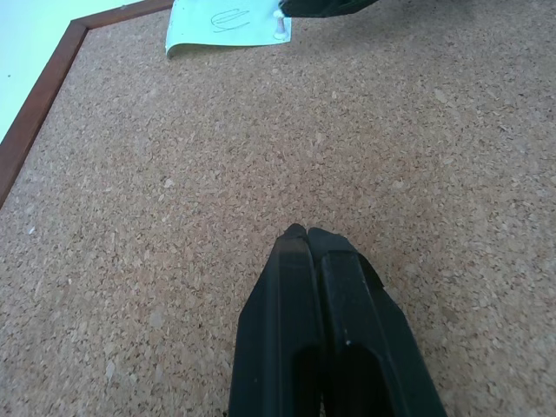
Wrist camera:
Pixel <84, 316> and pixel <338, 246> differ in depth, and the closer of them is pixel <338, 246>.
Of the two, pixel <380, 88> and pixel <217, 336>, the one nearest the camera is pixel <217, 336>.
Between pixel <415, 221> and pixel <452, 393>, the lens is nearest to pixel <452, 393>.
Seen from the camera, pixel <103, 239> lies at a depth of 12.8 centimetres.
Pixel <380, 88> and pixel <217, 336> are 11.5 centimetres apart.
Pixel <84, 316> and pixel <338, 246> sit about 8.7 centimetres from each other.
